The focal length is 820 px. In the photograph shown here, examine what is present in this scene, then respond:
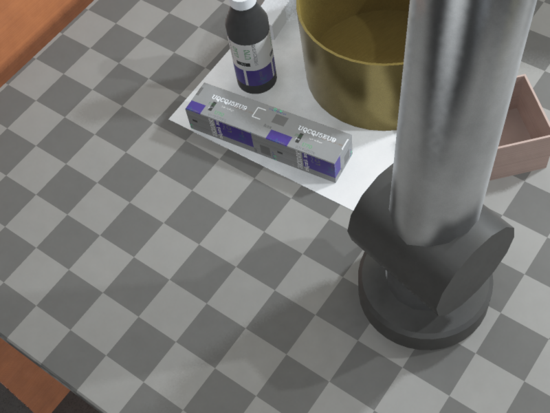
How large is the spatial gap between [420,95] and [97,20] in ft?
2.171

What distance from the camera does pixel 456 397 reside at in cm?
77.4

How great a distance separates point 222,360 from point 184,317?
2.51 inches

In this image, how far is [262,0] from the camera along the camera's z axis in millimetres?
1084

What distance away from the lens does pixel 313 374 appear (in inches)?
31.51

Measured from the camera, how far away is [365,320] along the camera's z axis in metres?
0.825

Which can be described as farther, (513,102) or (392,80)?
(513,102)

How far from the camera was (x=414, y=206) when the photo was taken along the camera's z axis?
650 millimetres

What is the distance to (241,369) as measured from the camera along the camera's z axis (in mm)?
811

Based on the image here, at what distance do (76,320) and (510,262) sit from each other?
45.6cm

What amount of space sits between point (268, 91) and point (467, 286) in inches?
15.32

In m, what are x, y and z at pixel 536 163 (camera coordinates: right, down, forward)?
(0.284, -0.047, 0.888)

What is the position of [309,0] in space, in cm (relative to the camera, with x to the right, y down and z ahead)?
(4.1, -24.3, 96.3)

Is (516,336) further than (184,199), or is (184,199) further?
(184,199)

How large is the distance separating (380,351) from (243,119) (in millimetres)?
306

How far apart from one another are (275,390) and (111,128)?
39.3 centimetres

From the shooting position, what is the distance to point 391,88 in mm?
882

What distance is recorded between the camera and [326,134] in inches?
35.70

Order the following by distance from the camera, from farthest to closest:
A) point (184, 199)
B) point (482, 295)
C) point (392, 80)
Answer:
point (184, 199)
point (392, 80)
point (482, 295)

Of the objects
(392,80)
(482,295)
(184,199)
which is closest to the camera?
(482,295)

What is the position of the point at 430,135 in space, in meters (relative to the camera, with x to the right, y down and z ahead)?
(0.109, -0.050, 0.574)

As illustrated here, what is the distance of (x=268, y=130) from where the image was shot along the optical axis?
91.8 centimetres
